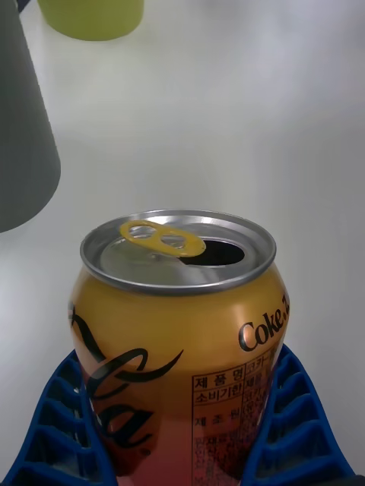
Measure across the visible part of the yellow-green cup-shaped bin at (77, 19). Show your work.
Physical span ≈ 14.1 cm
Edges: (46, 20), (141, 20)
Span in pixels = 141 - 46 = 95 px
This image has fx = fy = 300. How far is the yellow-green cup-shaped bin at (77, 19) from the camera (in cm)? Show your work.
Distance from the camera = focal length · physical span / span in pixels = 300 · 14.1 / 95 = 44.5 cm
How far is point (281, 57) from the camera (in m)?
0.476
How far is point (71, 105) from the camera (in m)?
0.397
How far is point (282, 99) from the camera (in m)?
0.440
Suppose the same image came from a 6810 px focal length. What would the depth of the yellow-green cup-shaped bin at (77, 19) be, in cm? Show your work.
Distance from the camera = focal length · physical span / span in pixels = 6810 · 14.1 / 95 = 1010.7 cm
